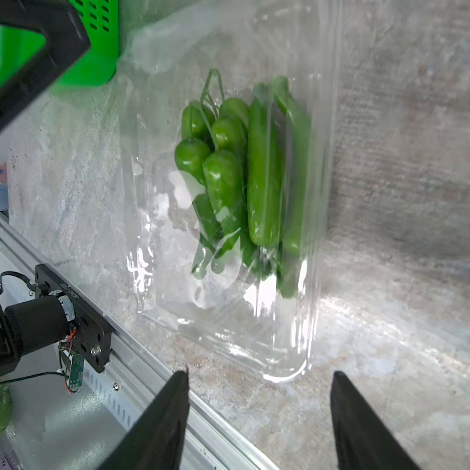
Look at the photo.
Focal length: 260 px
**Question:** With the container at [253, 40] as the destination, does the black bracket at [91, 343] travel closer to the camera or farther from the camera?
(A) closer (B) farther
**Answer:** A

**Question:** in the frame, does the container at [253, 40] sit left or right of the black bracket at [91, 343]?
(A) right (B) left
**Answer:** A

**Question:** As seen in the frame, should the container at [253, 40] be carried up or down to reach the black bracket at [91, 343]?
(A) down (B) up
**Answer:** A

